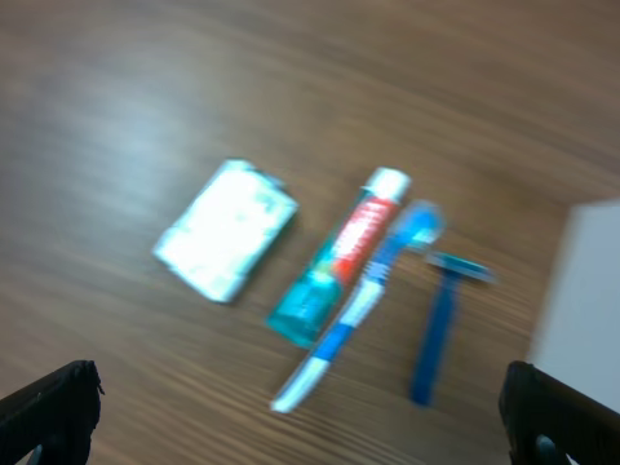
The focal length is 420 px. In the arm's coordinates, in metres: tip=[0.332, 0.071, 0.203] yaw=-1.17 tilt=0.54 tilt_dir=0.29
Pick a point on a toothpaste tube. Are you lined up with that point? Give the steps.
Toothpaste tube: pixel (297, 317)
Going straight down, the gripper lands at: (282, 303)
Offset right in the image ≈ 0.011 m
Offset up in the image ≈ -0.010 m
Image right, in the arm's axes = (cos(yaw), sin(yaw)) = (cos(-1.17), sin(-1.17)) = (0.390, -0.921)
Image up, in the arm's axes = (-sin(yaw), cos(yaw)) = (0.921, 0.390)
Move = offset right · image right + offset up · image up = 0.011 · (0.390, -0.921) + (-0.010) · (0.921, 0.390) = (-0.005, -0.014) m
New position = tip + move = (0.332, 0.071) + (-0.005, -0.014) = (0.327, 0.057) m
Length of the move = √((-0.005)² + (-0.014)²) = 0.015 m
Lined up (within 0.02 m)? 0.015 < 0.02, so yes
